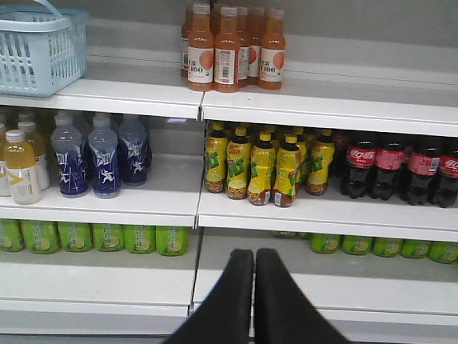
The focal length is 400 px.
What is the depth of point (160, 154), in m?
1.330
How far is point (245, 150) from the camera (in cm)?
105.5
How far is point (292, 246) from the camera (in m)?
1.365
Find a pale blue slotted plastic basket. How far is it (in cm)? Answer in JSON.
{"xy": [43, 44], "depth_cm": 79.5}
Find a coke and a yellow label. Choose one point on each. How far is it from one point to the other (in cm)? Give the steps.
Coke: pixel (361, 150), depth ≈ 111.7 cm
Yellow label: pixel (238, 152), depth ≈ 105.3 cm
Offset in the image plane ≈ 34.4 cm
Depth offset = 111.7 - 105.3 = 6.4 cm
Straight-line distance = sqrt(offset in the image plane^2 + depth offset^2) = sqrt(34.4^2 + 6.4^2) = 35.0 cm
